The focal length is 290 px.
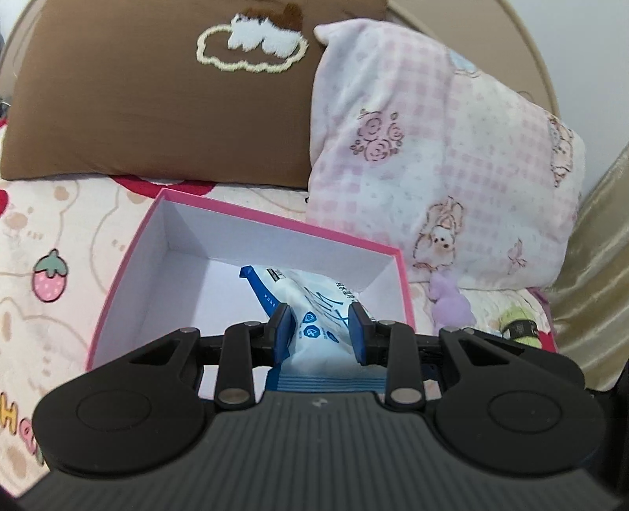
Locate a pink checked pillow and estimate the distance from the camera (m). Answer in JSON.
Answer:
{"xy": [452, 165], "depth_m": 0.390}

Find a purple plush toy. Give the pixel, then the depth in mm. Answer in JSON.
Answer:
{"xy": [448, 303], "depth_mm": 428}

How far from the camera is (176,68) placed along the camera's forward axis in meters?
0.30

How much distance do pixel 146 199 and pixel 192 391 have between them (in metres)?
0.42

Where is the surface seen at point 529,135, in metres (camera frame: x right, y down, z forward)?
(0.387, -0.191, 0.398)

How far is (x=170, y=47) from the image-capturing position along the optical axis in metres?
0.28

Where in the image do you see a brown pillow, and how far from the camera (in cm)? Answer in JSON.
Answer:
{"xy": [157, 98], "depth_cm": 31.0}

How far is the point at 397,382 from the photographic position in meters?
0.06

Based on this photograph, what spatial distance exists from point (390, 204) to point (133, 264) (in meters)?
0.33

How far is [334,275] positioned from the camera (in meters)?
0.39

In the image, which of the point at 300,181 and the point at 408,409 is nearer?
the point at 408,409

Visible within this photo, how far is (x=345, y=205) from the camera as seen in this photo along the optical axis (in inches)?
15.38

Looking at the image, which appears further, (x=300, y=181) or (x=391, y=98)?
(x=300, y=181)

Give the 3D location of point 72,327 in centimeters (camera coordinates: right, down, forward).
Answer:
(-28.8, 10.2, 24.3)

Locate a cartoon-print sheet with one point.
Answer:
[47, 244]

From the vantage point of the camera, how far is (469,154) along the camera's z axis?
0.39m

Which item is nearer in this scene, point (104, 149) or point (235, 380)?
point (235, 380)

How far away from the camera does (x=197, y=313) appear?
323 millimetres

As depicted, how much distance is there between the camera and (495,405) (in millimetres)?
49

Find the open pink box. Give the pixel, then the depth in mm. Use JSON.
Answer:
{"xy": [130, 260], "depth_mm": 230}

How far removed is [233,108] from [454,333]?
367mm

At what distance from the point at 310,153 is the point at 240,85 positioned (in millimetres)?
147
